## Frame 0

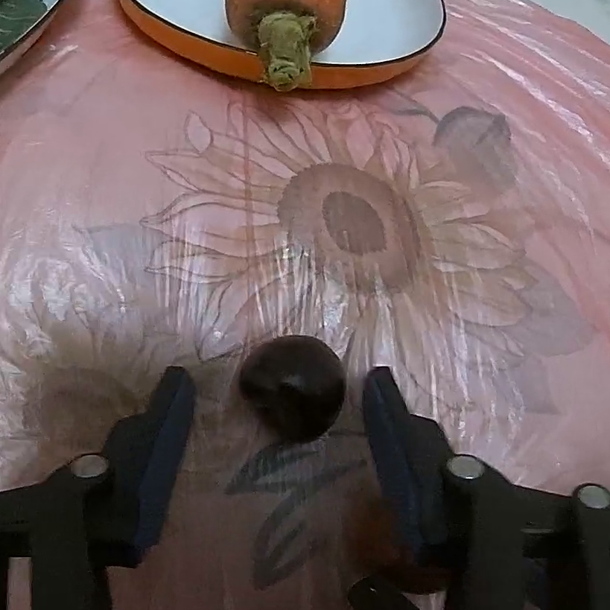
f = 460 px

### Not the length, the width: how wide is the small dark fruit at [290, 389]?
25mm

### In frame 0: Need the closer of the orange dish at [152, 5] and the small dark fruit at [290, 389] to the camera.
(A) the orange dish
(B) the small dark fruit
B

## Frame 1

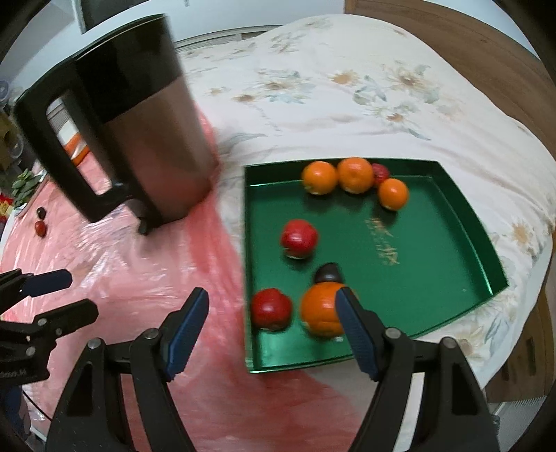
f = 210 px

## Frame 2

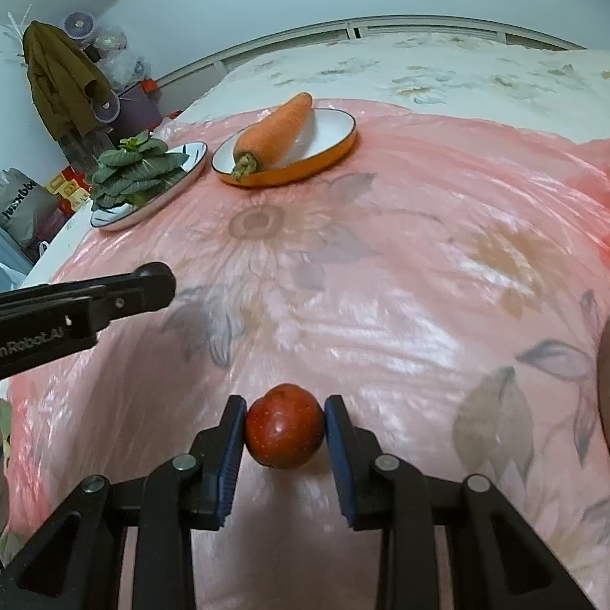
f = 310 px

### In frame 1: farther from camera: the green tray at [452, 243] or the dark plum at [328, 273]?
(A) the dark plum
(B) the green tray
B

